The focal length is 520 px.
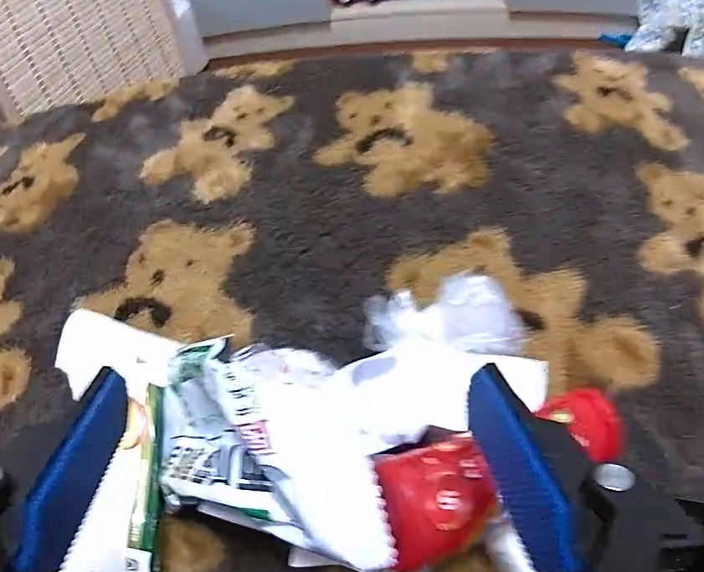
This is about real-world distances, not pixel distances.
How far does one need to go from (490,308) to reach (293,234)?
0.133m

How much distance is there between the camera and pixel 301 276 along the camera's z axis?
10.07 inches

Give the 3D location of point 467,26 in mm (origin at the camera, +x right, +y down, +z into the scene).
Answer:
(343, -718, 1299)

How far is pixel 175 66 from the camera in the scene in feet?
3.269

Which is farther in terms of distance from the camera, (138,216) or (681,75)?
(681,75)

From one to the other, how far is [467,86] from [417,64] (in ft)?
0.184

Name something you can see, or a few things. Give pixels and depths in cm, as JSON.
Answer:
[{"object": "crumpled wrappers", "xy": [295, 444], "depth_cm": 14.1}]

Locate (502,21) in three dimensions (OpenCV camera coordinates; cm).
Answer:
(44.2, -72.5, 126.8)

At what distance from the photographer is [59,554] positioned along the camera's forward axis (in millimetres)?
71

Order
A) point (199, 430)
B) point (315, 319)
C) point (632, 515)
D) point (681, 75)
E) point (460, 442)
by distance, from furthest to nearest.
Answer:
point (681, 75)
point (315, 319)
point (199, 430)
point (460, 442)
point (632, 515)

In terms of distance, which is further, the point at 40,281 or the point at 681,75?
the point at 681,75

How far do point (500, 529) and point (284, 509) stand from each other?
0.074 m

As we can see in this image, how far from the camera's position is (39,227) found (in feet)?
1.042

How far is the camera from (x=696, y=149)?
27.9cm

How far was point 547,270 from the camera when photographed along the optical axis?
0.236 m

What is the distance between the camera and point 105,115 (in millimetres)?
420

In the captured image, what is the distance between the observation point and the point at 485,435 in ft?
0.362

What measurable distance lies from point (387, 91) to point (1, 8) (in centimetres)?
64.0
